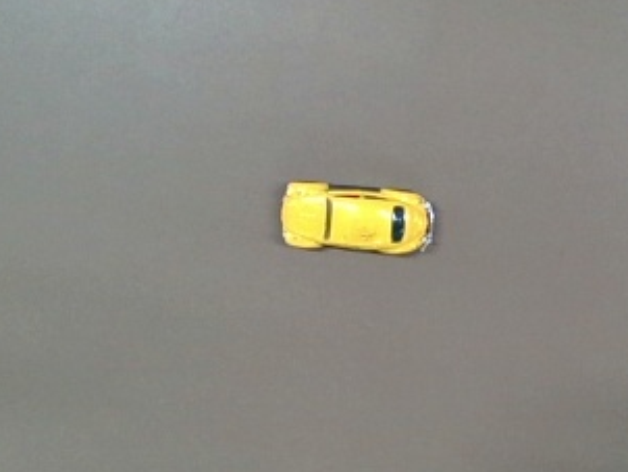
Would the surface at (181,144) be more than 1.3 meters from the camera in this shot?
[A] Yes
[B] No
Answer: [B] No
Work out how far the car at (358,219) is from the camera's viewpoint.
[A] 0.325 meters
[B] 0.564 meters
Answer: [B] 0.564 meters
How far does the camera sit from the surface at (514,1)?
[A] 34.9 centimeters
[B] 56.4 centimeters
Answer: [B] 56.4 centimeters
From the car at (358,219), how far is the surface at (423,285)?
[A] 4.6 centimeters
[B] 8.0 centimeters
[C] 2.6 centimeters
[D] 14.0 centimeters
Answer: [B] 8.0 centimeters
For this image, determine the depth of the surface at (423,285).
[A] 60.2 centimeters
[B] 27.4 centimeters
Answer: [A] 60.2 centimeters
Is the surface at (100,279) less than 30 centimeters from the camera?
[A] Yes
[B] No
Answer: [B] No
